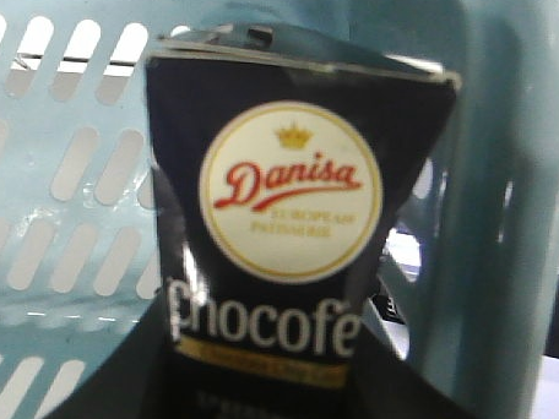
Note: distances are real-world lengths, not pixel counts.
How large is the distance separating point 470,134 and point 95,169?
17.3cm

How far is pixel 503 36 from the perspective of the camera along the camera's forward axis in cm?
9.2

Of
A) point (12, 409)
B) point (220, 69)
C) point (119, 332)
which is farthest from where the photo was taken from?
point (119, 332)

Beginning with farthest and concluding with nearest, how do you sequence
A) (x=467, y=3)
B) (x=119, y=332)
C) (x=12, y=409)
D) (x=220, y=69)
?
(x=119, y=332)
(x=12, y=409)
(x=467, y=3)
(x=220, y=69)

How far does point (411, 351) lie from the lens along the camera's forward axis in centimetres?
12.0

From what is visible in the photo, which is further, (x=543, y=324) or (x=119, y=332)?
(x=119, y=332)

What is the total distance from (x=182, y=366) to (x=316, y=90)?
0.144ft

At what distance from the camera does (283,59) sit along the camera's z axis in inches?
2.94

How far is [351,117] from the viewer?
2.97 inches

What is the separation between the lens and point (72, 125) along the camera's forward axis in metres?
0.233

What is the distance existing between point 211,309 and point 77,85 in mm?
171

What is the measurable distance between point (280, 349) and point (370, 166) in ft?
0.092

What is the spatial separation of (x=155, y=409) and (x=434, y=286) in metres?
0.056

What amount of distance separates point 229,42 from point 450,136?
1.78 inches

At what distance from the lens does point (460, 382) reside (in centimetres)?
10.8

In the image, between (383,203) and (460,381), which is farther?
(460,381)

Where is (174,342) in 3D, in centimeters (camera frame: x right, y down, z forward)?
(-1.6, 2.0, 9.0)

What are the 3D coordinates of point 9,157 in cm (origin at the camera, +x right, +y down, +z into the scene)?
(-10.9, -2.1, 23.7)

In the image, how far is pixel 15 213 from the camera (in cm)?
24.3

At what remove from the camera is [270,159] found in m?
0.077

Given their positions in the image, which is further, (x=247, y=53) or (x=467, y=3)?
(x=467, y=3)

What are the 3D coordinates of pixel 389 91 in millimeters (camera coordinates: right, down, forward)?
(13, -15, 75)

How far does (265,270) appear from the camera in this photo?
0.082 metres
